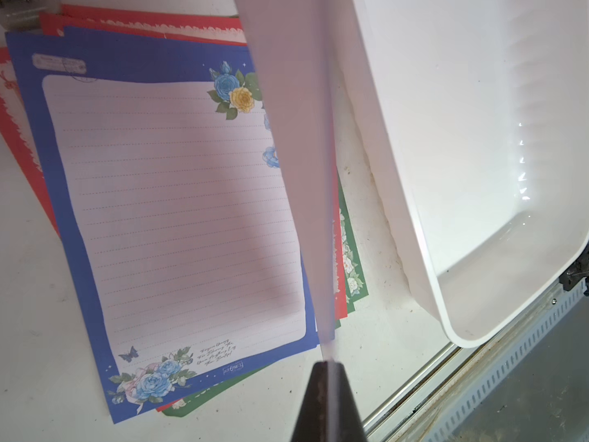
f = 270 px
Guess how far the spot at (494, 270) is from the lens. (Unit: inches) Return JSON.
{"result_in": 11.9}
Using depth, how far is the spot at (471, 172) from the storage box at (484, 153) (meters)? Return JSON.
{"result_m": 0.028}
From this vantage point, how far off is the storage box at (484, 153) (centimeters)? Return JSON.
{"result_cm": 30.1}
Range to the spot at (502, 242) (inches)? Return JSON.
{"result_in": 12.8}
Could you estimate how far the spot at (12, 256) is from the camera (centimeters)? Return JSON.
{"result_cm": 19.7}
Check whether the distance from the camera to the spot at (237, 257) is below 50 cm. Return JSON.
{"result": true}
